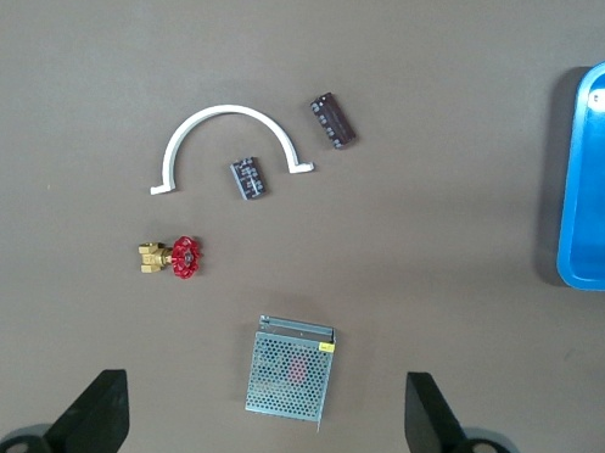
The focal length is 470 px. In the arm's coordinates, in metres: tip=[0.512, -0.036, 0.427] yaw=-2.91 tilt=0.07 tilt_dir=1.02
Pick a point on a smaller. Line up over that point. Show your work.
Smaller: at (325, 107)
Where the gripper would land: (304, 222)
Gap right in the image ≈ 0.027 m
Gap up in the image ≈ 0.137 m
Image right, in the arm's axes = (cos(yaw), sin(yaw)) = (cos(-2.91), sin(-2.91)) = (-0.973, -0.230)
Image up, in the arm's axes = (-sin(yaw), cos(yaw)) = (0.230, -0.973)
Move = gap right * image right + gap up * image up = 0.027 * (-0.973, -0.230) + 0.137 * (0.230, -0.973) = (0.005, -0.140) m
Goal = tip + move = (0.512, -0.036) + (0.005, -0.140) = (0.517, -0.176) m
Distance to move = sqrt(0.005^2 + (-0.140)^2) = 0.140 m
Lined up before moving (within 0.02 m)? 0.140 >= 0.02, so no
